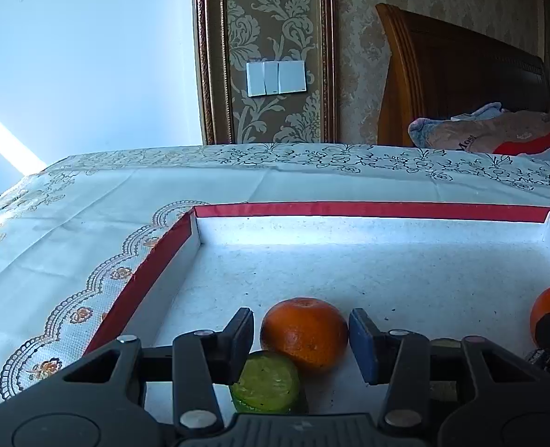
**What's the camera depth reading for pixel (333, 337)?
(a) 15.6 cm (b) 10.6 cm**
a

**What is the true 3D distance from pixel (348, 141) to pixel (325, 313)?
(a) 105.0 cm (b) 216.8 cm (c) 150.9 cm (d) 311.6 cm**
a

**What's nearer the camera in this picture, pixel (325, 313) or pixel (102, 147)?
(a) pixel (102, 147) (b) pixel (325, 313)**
b

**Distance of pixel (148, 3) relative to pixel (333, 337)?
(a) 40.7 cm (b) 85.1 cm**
b

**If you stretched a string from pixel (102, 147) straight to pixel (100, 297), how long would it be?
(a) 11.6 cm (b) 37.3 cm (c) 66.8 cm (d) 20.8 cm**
c

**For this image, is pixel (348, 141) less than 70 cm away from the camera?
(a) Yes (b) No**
b

